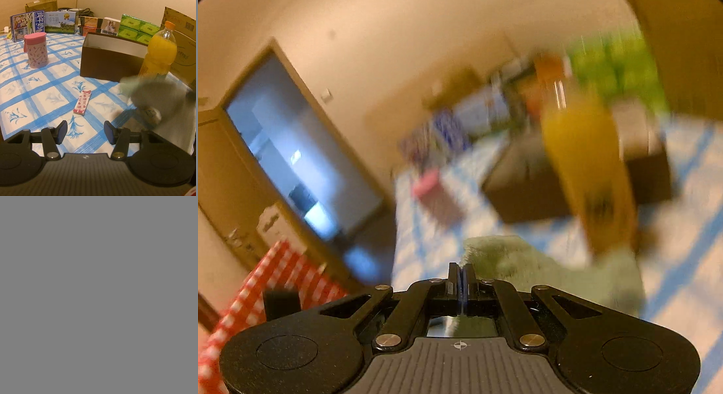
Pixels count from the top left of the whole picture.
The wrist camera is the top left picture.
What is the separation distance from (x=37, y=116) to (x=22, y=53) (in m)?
0.449

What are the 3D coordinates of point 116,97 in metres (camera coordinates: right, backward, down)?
(0.060, -0.365, -0.003)

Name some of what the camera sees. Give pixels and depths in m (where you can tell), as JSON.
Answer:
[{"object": "open brown box", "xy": [111, 63], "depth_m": 0.365}, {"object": "large cardboard box", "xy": [191, 49]}, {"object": "pink canister", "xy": [36, 51], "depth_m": 0.356}, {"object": "grey-green cloth", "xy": [156, 96]}, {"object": "pink snack packet", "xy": [82, 103], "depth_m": 0.310}, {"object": "orange juice bottle", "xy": [159, 55], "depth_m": 0.249}]

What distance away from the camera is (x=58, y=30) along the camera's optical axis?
0.785 metres

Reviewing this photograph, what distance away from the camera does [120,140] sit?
8.0cm

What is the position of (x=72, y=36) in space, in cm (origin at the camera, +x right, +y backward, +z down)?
(-19.5, -78.5, -49.7)

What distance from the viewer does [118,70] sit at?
383 mm

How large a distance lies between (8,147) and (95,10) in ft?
5.992

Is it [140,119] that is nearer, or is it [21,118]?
[21,118]

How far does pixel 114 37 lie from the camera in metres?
0.517

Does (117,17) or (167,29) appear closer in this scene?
(167,29)

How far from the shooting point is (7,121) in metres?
0.220

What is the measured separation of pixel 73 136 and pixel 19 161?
0.209m

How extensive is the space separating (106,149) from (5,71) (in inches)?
19.37

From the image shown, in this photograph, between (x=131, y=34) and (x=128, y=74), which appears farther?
(x=131, y=34)

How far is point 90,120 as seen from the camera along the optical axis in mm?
285

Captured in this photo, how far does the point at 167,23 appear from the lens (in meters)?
0.203

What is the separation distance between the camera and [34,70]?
39.1cm
